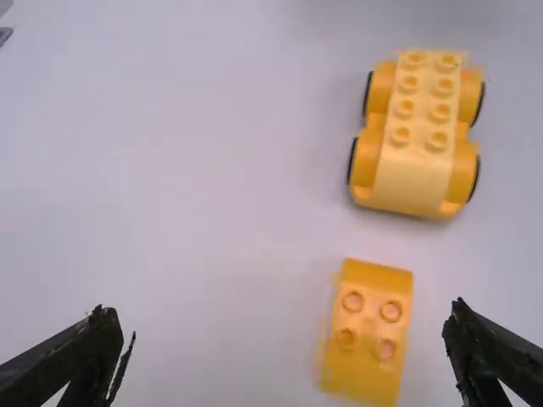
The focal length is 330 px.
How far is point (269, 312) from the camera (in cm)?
17.1
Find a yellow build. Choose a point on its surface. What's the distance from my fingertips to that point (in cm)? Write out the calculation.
Where the fingertips would meet: at (280, 326), depth ≈ 9.5 cm
Yellow build: at (413, 165), depth ≈ 15.0 cm
Forward = object depth − fingertip depth = 15.0 − 9.5 = 5.5 cm
Right of the fingertips ≈ 6.1 cm
Down from the fingertips ≈ -5.3 cm
Straight-line distance = √(forward² + right² + down²) = √(5.5² + 6.1² + (-5.3)²) = 9.8 cm
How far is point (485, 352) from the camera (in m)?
0.08
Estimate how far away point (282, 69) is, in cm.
23.9
